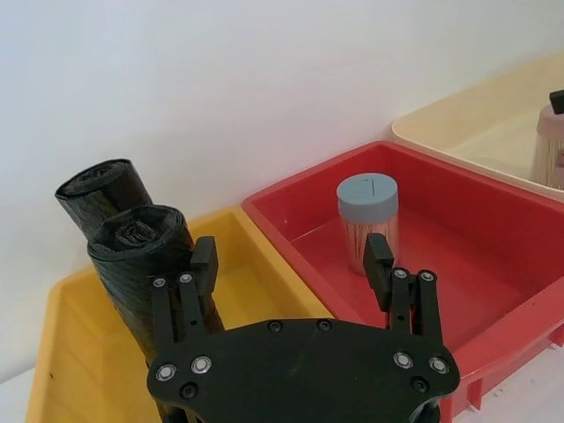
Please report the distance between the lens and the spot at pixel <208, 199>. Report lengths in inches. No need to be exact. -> 13 inches.
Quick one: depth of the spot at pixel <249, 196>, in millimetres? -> 354 millimetres, roughly.
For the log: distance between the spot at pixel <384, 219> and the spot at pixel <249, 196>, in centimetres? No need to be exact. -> Close to 14 centimetres.
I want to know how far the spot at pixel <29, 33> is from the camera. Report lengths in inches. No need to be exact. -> Approximately 9 inches.
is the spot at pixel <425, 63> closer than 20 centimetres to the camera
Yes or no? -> No
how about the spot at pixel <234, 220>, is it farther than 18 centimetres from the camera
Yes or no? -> Yes
